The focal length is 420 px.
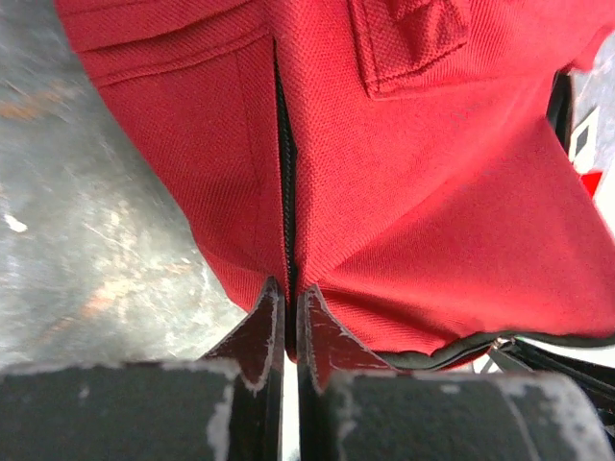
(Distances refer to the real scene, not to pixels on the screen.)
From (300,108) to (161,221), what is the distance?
0.403 ft

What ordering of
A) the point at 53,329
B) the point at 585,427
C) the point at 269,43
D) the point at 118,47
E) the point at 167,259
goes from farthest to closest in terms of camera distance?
the point at 167,259
the point at 53,329
the point at 118,47
the point at 269,43
the point at 585,427

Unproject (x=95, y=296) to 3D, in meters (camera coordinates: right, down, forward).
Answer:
(-0.109, 0.034, 0.210)

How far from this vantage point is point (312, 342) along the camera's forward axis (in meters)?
0.087

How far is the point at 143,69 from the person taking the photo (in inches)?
5.78

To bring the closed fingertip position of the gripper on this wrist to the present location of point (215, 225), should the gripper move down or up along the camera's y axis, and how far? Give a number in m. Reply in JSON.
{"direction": "up", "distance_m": 0.021}

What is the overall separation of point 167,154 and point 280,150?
53mm

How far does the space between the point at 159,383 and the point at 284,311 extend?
0.248ft

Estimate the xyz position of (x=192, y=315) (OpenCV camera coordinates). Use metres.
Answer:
(-0.071, 0.053, 0.255)

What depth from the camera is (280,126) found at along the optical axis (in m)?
0.133

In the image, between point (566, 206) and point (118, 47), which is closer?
point (118, 47)

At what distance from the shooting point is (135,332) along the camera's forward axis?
9.15 inches

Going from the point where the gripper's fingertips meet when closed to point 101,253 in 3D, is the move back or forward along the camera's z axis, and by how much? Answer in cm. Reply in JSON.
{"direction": "forward", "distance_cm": 5.5}

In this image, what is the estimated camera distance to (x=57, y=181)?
0.180 m

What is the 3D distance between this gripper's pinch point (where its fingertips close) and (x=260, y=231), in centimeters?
2.2

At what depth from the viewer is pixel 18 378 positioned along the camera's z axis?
3.2 centimetres

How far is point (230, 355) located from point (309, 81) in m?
0.086

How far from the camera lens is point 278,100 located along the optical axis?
131mm

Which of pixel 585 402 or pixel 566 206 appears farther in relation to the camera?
pixel 566 206

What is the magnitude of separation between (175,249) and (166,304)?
1.38 inches

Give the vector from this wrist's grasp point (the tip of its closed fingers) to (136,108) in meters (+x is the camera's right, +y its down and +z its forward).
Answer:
(-0.060, -0.066, 0.008)

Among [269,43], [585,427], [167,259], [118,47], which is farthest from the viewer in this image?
[167,259]

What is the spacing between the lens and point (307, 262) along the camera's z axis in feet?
0.462

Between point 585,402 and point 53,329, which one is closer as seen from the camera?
point 585,402

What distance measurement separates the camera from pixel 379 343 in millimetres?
212

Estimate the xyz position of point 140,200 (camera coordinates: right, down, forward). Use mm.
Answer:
(-85, -15, 208)

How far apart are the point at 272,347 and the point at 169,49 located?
0.354 feet
